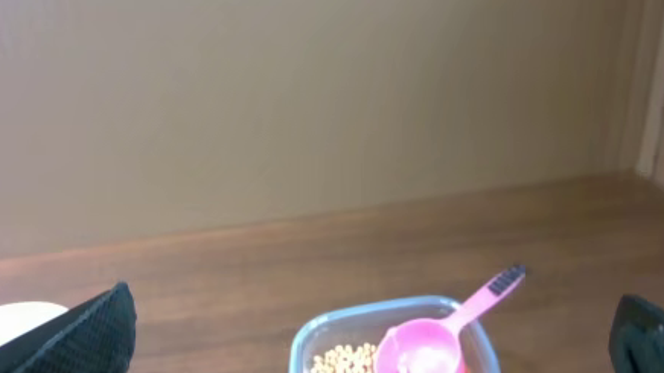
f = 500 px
How much left-right adjustment before the fingers are lined up with the scoop? In inches, please.
1.4 in to the right

What's the remaining forward stroke to the scoop? In inches, please.
9.5 in

how far left-right is the bowl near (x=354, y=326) relative to the hand
In inches, please.
0.8 in to the left

For the hand to aim right at the bowl, up or down according to its camera?
down

